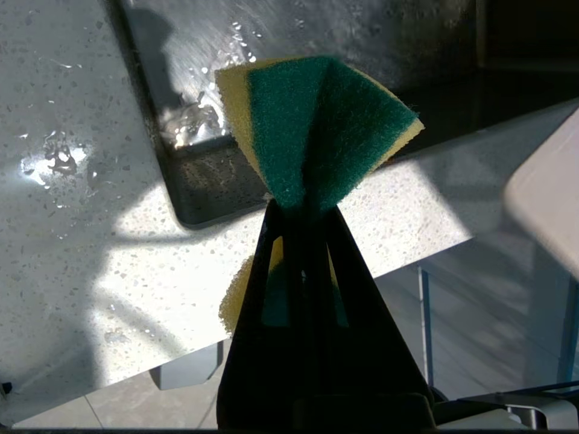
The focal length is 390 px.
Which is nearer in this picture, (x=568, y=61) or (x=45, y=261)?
(x=45, y=261)

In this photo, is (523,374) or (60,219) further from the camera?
(523,374)

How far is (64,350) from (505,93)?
0.498m

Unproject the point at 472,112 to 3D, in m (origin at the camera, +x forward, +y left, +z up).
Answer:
(0.412, -0.185, 0.106)

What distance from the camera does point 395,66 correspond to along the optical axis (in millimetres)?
543

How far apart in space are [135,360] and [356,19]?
0.468 metres

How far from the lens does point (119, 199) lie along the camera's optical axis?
0.847 feet

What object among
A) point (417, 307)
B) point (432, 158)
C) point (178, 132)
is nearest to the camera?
point (432, 158)

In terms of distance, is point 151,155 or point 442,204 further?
point 442,204

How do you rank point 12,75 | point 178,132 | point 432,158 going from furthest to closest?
1. point 178,132
2. point 432,158
3. point 12,75

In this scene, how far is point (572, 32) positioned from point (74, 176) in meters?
0.541

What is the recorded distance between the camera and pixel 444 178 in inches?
14.01

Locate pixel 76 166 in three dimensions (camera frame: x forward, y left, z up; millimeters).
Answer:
(242, 138, 32)

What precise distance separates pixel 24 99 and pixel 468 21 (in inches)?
22.44

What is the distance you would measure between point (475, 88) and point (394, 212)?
0.843 feet

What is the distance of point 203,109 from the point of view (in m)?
0.464

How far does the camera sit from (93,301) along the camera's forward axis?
0.271 m

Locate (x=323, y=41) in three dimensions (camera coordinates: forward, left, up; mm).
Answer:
(495, -40, 219)

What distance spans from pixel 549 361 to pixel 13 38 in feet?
2.723

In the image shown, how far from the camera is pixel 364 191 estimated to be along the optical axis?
0.329m

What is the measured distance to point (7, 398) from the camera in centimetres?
26.9

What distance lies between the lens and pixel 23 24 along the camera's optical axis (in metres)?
0.212

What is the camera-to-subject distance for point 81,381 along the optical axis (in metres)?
0.287
